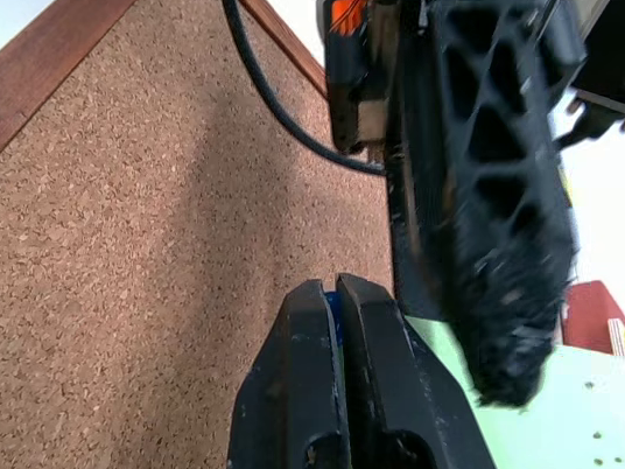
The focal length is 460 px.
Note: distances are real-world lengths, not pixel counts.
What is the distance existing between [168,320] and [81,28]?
11.0cm

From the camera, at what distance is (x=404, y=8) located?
91mm

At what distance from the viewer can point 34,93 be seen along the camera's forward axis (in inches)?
5.57

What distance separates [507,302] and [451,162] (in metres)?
0.026

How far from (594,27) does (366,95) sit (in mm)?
65

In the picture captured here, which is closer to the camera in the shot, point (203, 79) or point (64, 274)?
point (64, 274)

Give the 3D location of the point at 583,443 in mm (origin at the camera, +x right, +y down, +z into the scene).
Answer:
(54, 42, 93)

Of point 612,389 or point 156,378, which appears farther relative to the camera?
point 156,378

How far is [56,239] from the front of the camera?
0.441 ft

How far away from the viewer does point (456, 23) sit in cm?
9.3

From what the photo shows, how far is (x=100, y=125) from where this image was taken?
158 mm

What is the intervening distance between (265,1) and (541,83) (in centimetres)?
20.6

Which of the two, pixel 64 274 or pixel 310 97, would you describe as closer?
pixel 64 274

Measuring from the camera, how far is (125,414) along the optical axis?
136mm

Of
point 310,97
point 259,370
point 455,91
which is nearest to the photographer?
point 259,370

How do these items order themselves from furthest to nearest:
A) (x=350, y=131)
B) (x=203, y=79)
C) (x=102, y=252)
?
(x=203, y=79)
(x=102, y=252)
(x=350, y=131)

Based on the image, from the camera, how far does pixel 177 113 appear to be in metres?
0.186

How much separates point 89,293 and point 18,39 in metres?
0.086

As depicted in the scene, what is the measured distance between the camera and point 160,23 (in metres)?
0.192

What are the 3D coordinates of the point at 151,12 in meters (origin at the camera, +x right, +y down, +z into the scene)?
(-0.068, -0.094, 0.190)

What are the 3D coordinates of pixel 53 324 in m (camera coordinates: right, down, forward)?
(-0.075, 0.026, 0.127)

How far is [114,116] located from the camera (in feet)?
0.534
